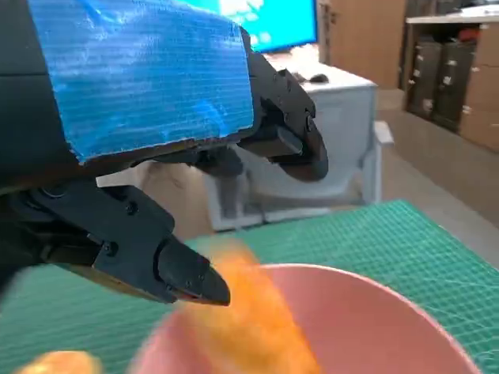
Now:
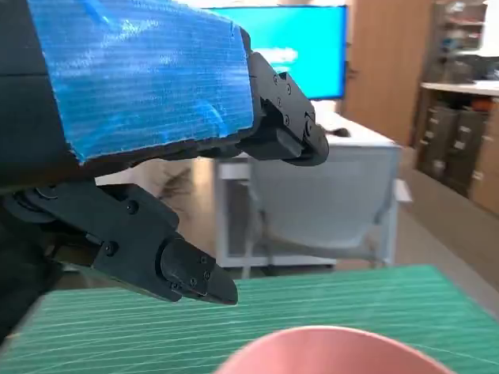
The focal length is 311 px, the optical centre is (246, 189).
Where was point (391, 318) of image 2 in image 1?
[361, 253]
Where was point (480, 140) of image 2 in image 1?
[468, 72]
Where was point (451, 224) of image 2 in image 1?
[441, 162]
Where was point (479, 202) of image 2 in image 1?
[469, 136]
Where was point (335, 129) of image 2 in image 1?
[313, 76]
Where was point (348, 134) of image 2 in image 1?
[326, 80]
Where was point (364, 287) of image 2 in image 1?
[338, 227]
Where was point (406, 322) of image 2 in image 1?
[377, 255]
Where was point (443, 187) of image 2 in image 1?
[433, 126]
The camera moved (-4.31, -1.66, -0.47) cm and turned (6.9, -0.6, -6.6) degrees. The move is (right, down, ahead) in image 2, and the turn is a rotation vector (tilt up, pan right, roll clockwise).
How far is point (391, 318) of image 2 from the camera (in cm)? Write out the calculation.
Match in image 1: (361, 253)
Lens distortion: small
With the camera's turn undone = (361, 253) rotated by (-6.9, 0.6, 6.6) degrees = (358, 307)
Shift in x = 358 - 391 = -33 px
Pixels from centre = 358 - 246 = 112 px
Depth = (focal length * move right - pixels from centre * move ahead) / shift = (311 * (-4.31) - 112 * (-0.47)) / (-33) = (-1340.41 - (-52.64)) / (-33) = -1287.77 / (-33) = 39.0 cm
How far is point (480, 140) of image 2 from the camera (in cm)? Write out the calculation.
Match in image 1: (468, 72)
Lens distortion: small
With the camera's turn undone = (468, 72) rotated by (-6.9, 0.6, 6.6) degrees = (475, 138)
Shift in x = 475 - 480 = -5 px, too small to triangulate
Estimated depth ≈ 233.7 cm
